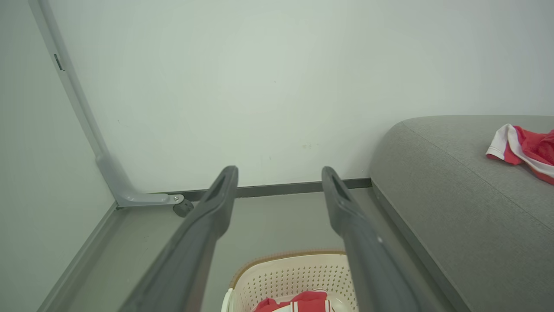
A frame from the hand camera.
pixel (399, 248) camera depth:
62 centimeters
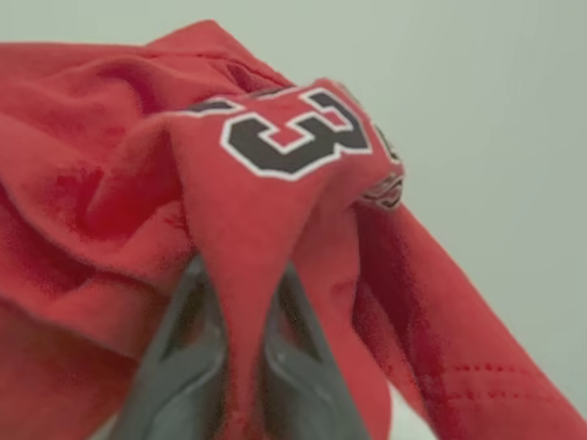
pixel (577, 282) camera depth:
73 centimeters
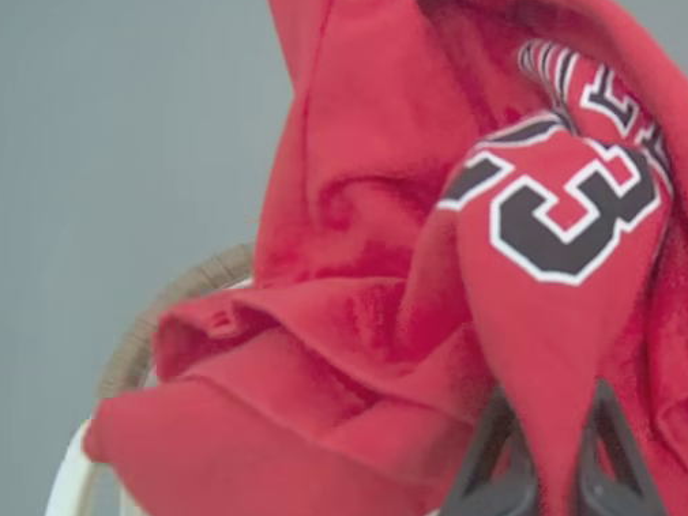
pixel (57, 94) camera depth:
44 centimeters
